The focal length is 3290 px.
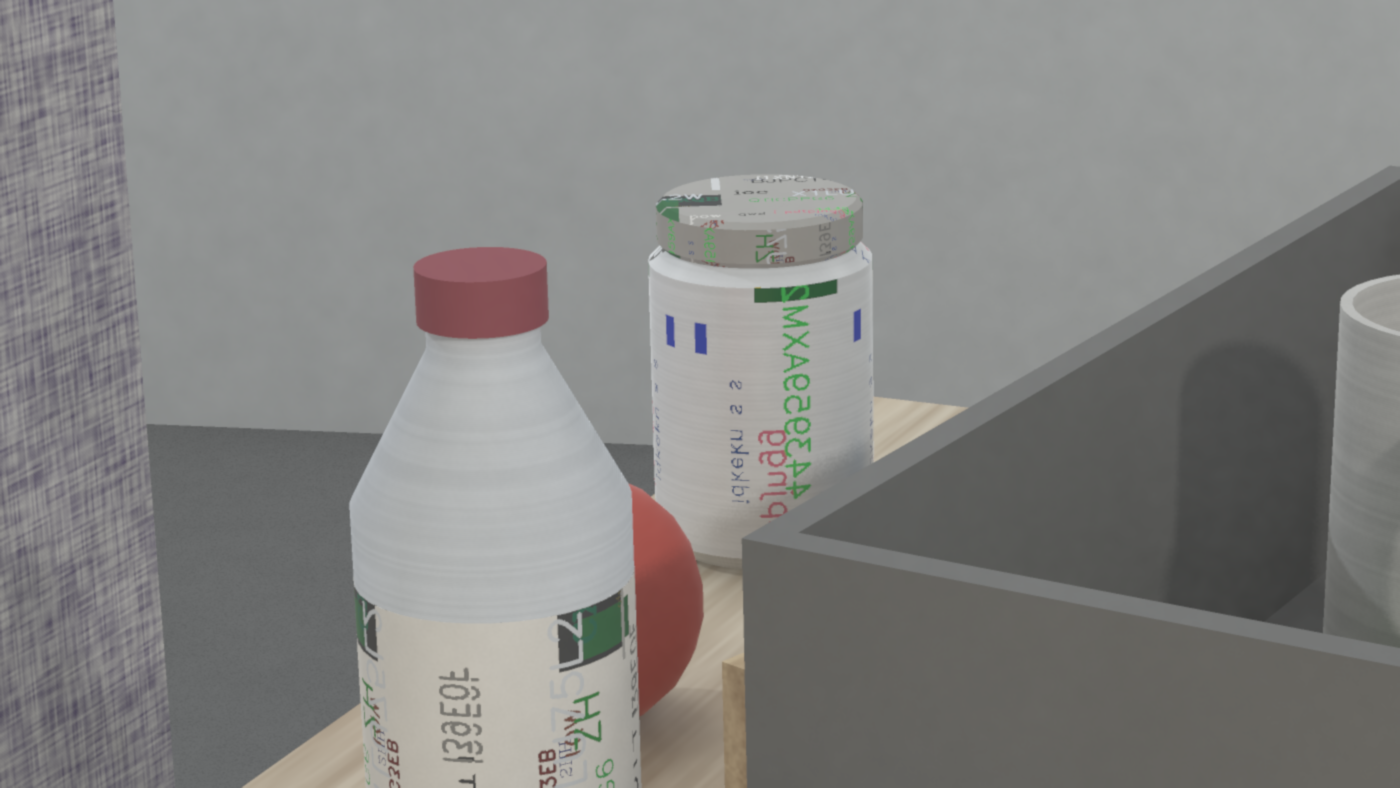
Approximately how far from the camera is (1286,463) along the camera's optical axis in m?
1.00

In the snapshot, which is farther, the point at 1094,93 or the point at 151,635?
the point at 1094,93

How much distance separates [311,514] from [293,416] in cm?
27.0

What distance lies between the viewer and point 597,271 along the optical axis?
3333 millimetres

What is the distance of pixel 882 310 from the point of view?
3.29m

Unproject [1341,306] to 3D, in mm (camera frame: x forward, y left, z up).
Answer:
(831, -162, 22)

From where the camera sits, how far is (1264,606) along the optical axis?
3.297 ft

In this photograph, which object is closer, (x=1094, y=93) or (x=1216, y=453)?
(x=1216, y=453)

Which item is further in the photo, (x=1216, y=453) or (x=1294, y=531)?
(x=1294, y=531)

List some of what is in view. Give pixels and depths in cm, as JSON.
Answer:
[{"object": "bottle", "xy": [493, 556], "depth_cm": 72.7}]

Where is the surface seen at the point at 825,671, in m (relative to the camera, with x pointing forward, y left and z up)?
(0.746, -0.028, -0.063)

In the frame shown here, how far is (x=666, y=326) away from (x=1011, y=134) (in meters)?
2.19

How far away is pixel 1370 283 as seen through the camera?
0.85 m

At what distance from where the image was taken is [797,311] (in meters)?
1.04

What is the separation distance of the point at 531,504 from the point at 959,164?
2524 mm

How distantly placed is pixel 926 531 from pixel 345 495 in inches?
97.62

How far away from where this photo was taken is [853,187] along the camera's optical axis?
10.672 feet

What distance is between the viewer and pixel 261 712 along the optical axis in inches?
107.64
